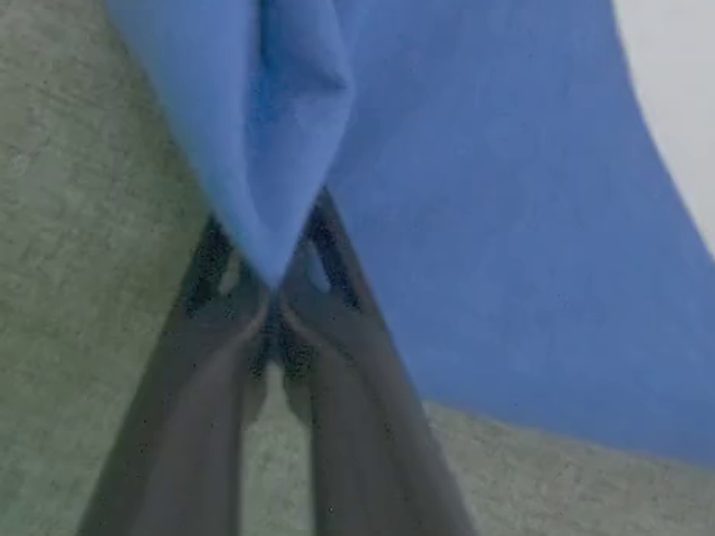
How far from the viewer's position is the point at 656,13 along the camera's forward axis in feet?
0.50

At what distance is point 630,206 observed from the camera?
151mm

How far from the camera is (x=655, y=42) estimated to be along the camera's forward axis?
15.3 cm

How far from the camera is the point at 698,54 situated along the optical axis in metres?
0.16
